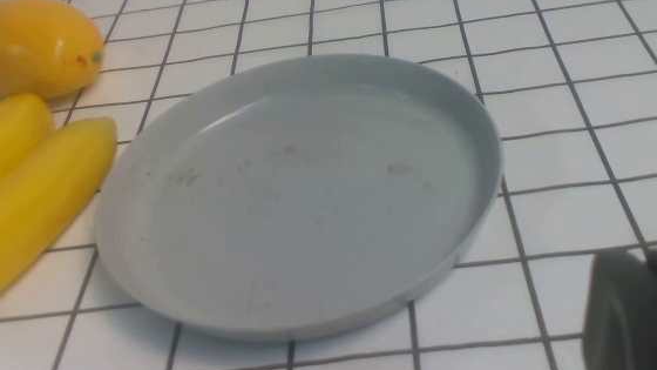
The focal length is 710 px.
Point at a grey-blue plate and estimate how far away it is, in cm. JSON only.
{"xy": [306, 195], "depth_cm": 35.3}
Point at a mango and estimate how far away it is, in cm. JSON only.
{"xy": [41, 47], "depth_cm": 41.6}
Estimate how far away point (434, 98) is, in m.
0.391
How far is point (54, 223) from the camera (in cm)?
33.8
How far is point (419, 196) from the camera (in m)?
0.341
